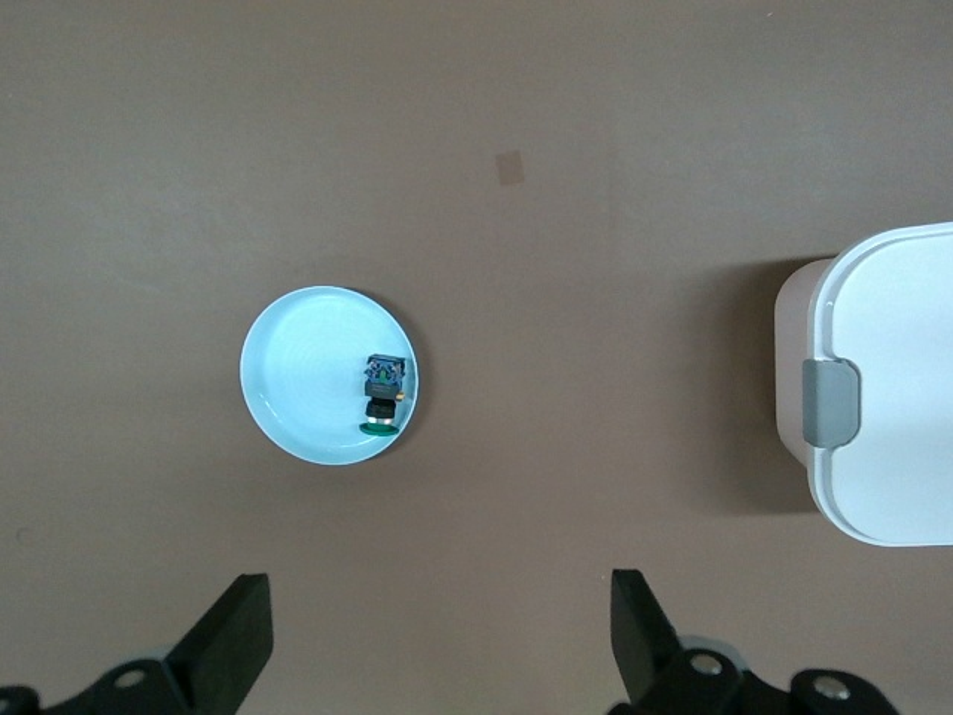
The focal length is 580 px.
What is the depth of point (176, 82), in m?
0.57
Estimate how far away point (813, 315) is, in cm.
41.6
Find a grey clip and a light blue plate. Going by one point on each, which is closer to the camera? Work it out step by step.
Grey clip: at (831, 402), depth ≈ 41.6 cm
Light blue plate: at (298, 373), depth ≈ 60.5 cm
Comparison: 41.6 < 60.5
Closer to the camera: grey clip
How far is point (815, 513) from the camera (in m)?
0.59
